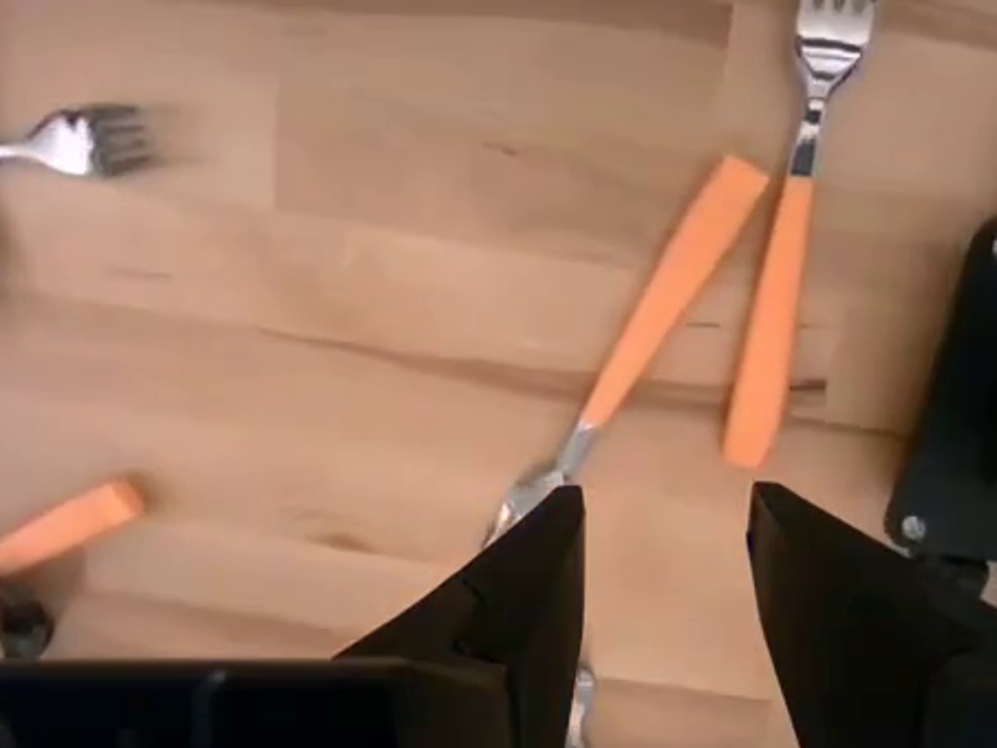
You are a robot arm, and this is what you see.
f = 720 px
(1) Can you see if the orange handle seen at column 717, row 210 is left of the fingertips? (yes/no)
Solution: No.
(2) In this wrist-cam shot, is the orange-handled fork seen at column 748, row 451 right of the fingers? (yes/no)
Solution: Yes.
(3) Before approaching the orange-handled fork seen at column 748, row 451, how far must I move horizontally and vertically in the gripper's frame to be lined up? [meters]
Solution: Right 0.044 meters / down 0.063 meters.
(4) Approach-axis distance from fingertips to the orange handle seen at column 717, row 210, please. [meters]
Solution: 0.159 meters.
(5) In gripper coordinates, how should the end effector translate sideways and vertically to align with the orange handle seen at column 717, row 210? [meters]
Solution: Right 0.028 meters / up 0.026 meters.
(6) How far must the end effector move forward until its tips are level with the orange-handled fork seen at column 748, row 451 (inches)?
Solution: 6.0 inches.
